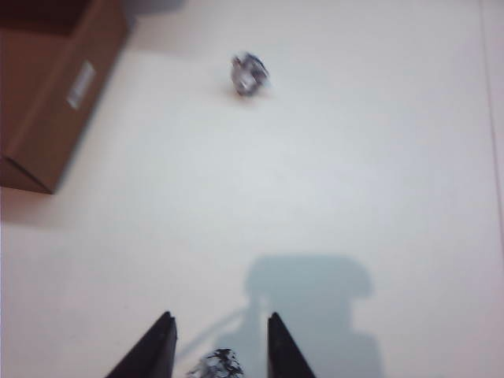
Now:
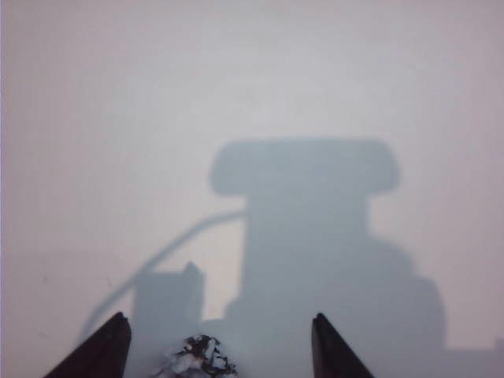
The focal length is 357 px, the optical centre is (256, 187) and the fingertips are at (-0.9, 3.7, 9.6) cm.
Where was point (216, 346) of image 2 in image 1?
[233, 354]
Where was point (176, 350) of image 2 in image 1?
[210, 355]
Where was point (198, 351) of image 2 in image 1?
[223, 355]
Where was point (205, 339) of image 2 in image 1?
[228, 349]
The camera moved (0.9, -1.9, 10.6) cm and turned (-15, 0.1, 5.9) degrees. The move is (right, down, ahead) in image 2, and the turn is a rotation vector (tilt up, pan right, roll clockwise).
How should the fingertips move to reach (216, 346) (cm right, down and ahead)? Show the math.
In image 1: (233, 354)
Lens distortion: small
Without the rotation = (233, 354) rotated by (15, -0.1, -5.9) degrees = (246, 252)
Disparity in y = 252 - 346 = -94 px
Pixels from centre = 252 - 187 = 65 px
Depth = (focal length * move down - pixels from centre * move ahead) / disparity = (357 * (-1.9) - 65 * 10.6) / (-94) = (-678.3 - 689) / (-94) = -1367.3 / (-94) = 14.5 cm
Right of the camera = (x - centre x) * depth / focal length = (216 - 256) * 14.5 / 357 = -1.6 cm
Down from the camera = (y - centre y) * depth / focal length = (346 - 187) * 14.5 / 357 = 6.5 cm
From the fingertips = (right, down, depth) - fingertips = (-1.6, 6.5, 14.5) - (-0.9, 3.7, 9.6) = (-0.7, 2.8, 4.9) cm
Between the fingers? no
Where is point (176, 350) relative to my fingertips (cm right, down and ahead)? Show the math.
In image 1: (210, 355)
Lens distortion: small
Without the rotation = (210, 355) rotated by (15, -0.1, -5.9) degrees = (225, 255)
Disparity in y = 255 - 350 = -95 px
Pixels from centre = 255 - 187 = 68 px
Depth = (focal length * move down - pixels from centre * move ahead) / disparity = (357 * (-1.9) - 68 * 10.6) / (-95) = (-678.3 - 720.8) / (-95) = -1399.1 / (-95) = 14.7 cm
Right of the camera = (x - centre x) * depth / focal length = (176 - 256) * 14.7 / 357 = -3.3 cm
Down from the camera = (y - centre y) * depth / focal length = (350 - 187) * 14.7 / 357 = 6.7 cm
From the fingertips = (right, down, depth) - fingertips = (-3.3, 6.7, 14.7) - (-0.9, 3.7, 9.6) = (-2.4, 3.0, 5.1) cm
Between the fingers? no
